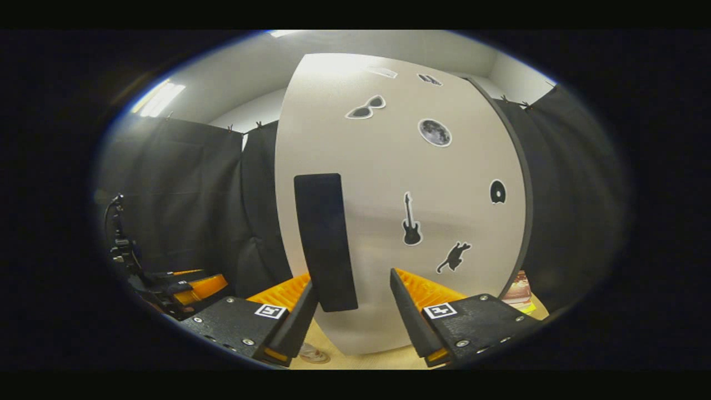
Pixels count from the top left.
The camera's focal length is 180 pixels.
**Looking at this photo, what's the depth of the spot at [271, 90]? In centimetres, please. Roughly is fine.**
166 centimetres

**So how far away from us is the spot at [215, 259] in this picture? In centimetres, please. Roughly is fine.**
80 centimetres

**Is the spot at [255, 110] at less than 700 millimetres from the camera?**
No

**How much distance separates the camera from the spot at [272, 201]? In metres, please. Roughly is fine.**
1.05 metres

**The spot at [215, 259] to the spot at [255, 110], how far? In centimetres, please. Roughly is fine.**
199 centimetres

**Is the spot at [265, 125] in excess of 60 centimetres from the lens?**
Yes

